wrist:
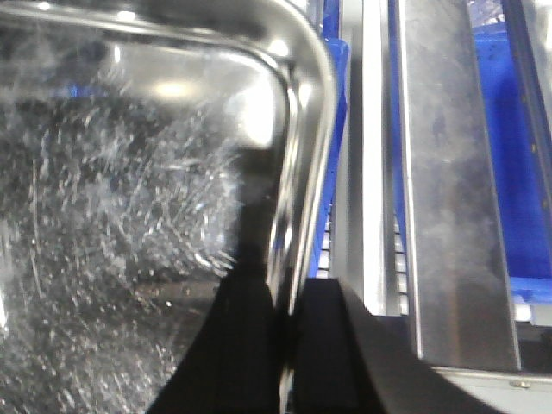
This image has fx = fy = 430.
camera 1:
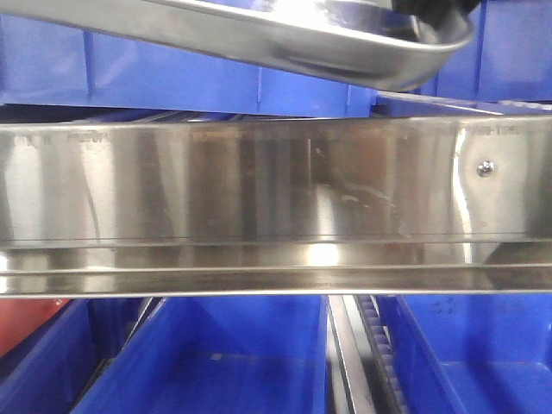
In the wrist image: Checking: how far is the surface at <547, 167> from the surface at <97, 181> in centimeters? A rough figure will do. Roughly 23 cm.
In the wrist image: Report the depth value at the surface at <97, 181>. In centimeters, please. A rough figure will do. Roughly 15 cm.
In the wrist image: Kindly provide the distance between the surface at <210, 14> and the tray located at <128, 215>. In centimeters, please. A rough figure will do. Roughly 7 cm.
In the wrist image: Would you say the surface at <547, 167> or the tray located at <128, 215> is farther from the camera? The surface at <547, 167>.
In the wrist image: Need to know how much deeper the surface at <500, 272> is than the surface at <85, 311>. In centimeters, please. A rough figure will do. Roughly 4 cm.
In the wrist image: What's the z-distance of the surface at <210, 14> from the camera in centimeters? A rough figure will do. Roughly 15 cm.
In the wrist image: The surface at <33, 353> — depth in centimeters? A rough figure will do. Roughly 15 cm.
